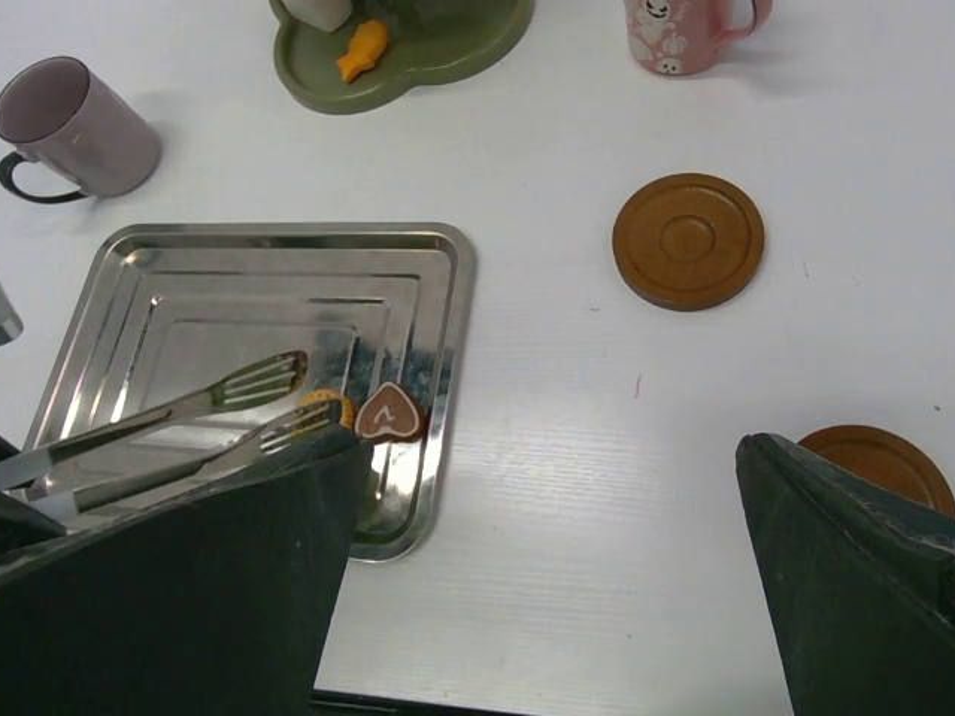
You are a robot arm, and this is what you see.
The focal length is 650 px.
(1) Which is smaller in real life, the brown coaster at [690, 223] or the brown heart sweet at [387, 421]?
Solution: brown heart sweet
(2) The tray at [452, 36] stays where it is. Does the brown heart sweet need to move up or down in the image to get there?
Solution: up
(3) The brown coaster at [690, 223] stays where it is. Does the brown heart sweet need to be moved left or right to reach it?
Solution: right
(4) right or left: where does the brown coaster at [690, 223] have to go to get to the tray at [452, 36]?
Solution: left
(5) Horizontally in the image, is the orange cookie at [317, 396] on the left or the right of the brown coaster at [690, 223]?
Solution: left
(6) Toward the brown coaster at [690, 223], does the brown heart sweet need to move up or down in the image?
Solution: up
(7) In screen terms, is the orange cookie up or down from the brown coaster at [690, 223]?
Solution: down
